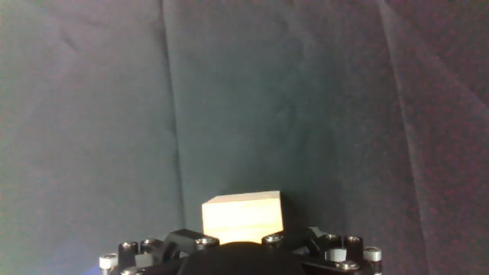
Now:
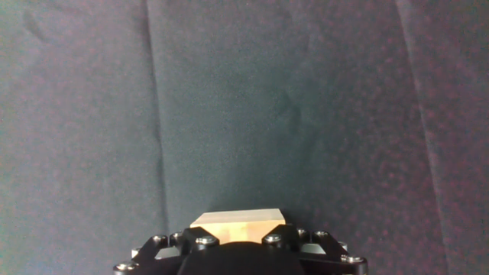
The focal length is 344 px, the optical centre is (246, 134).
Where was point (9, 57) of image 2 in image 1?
[48, 65]
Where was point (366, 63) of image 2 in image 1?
[353, 66]
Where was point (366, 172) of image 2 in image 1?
[353, 160]
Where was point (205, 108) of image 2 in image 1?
[214, 107]
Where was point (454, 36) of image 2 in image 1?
[432, 40]
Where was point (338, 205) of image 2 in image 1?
[330, 188]
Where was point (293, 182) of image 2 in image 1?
[291, 169]
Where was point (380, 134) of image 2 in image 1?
[365, 127]
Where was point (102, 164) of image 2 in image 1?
[128, 155]
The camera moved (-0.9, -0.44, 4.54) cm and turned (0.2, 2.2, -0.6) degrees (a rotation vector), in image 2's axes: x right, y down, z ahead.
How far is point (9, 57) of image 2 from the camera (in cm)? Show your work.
In image 1: (48, 65)
Lens distortion: small
With the camera's turn undone = (48, 65) rotated by (-0.2, -2.2, 0.6) degrees = (31, 62)
Parallax in x = 31 − 9 = 22 px
Pixels from centre = 31 − 246 = -215 px
Depth = (focal length × move right − pixels from centre × move ahead) / parallax = (344 × (-0.9) − (-215) × 4.54) / 22 = (-309.6 − (-976.1)) / 22 = 666.5 / 22 = 30.3 cm
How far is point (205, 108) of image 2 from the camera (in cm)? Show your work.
In image 1: (214, 107)
Lens distortion: small
With the camera's turn undone = (214, 107) rotated by (-0.2, -2.2, 0.6) degrees = (201, 108)
Parallax in x = 201 − 205 = -4 px, too small to triangulate
Depth by eye ≈ 28.6 cm
